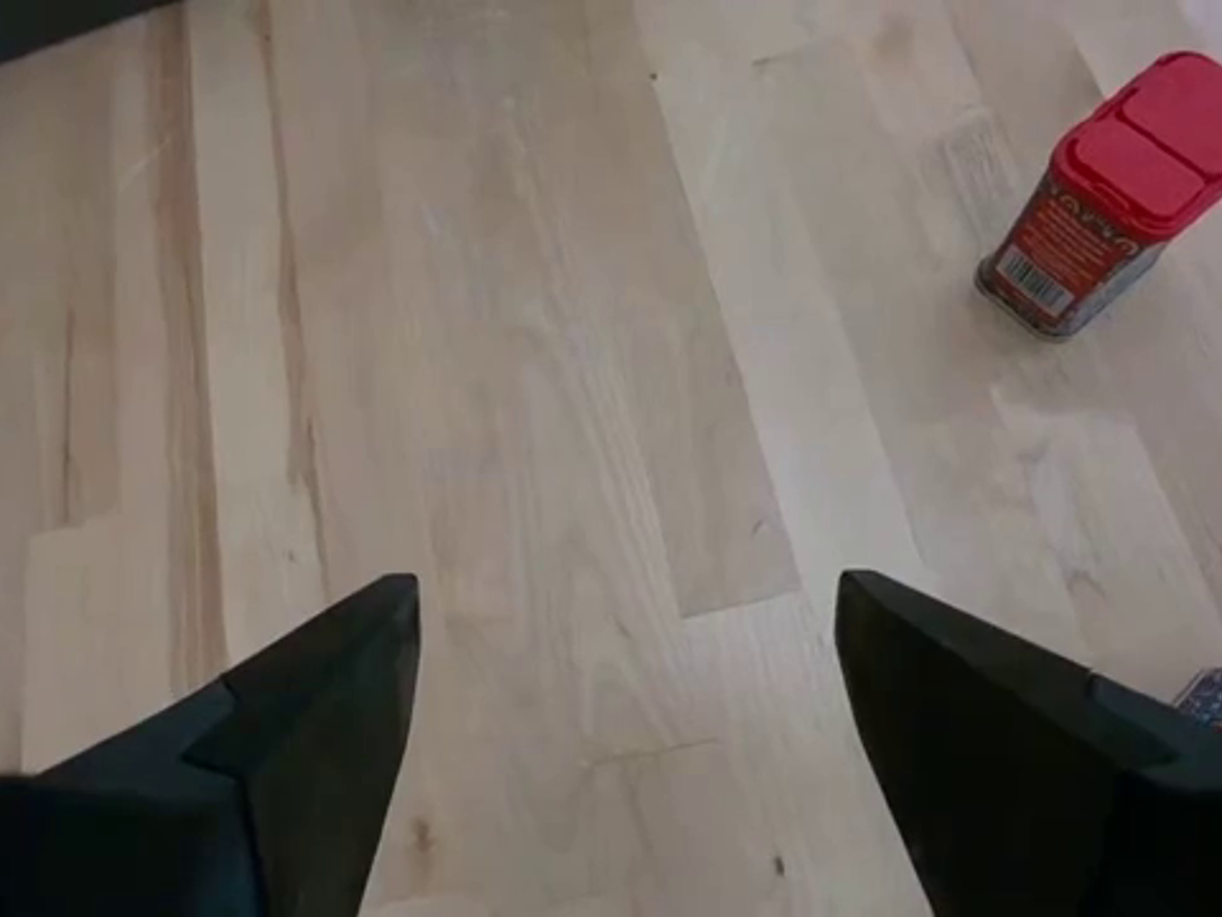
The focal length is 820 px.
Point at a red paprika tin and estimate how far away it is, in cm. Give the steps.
Pixel: (1182, 136)
Opposite edges: (1070, 131), (1170, 239)
Span in the image = √((1170 - 1070)² + (239 - 131)²) = 147 px
True span ≈ 4.7 cm
Depth = focal length · true span / span in the image = 820 · 4.7 / 147 = 26.2 cm
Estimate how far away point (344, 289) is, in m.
0.386
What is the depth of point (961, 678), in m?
0.078
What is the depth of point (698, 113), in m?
0.388
